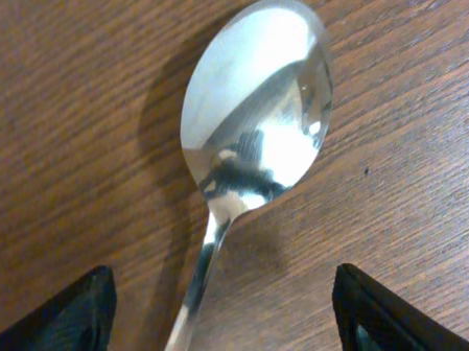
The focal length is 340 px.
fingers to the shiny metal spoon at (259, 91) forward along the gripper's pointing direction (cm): 2.3
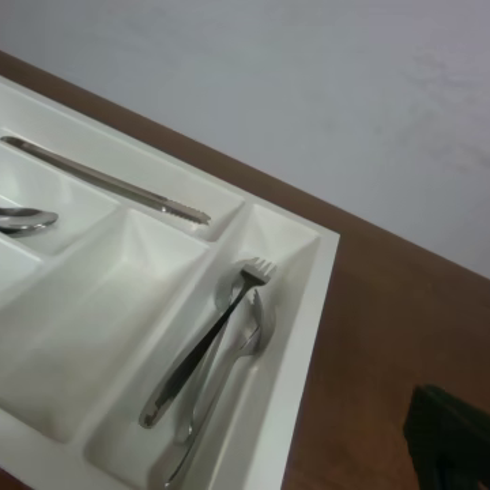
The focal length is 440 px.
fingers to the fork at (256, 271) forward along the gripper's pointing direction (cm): 27.7
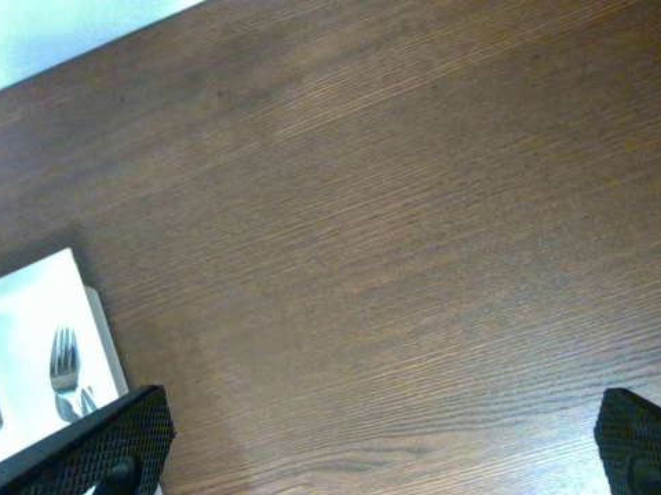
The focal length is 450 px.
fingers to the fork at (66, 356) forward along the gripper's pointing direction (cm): 21.7
